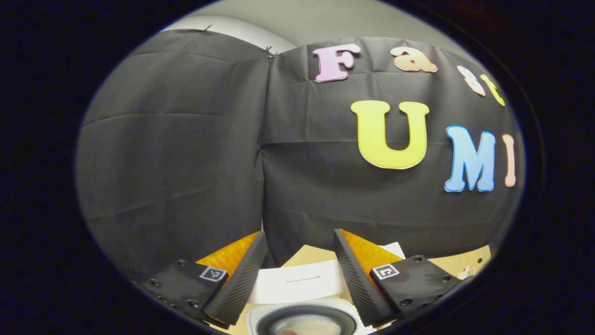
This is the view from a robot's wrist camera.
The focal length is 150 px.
Would you say the point at (405, 125) lies more than 10 inches from where the camera is?
A. No
B. Yes
B
Which of the point at (400, 229) or the point at (208, 209) is the shorter distance from the camera?
A. the point at (400, 229)
B. the point at (208, 209)
A
closer one? the point at (220, 177) / the point at (297, 246)
A. the point at (297, 246)
B. the point at (220, 177)
B
Straight-line distance, the point at (208, 209) to the point at (400, 229)?
A. 147 inches
B. 91 inches
C. 57 inches
D. 36 inches
D
If I'm looking through this camera, how far away is the point at (226, 67)?
A. 5 inches
B. 14 inches
C. 8 inches
D. 24 inches
D
Give me the depth of the point at (315, 69).
A. 282 inches
B. 59 inches
C. 129 inches
D. 27 inches
D
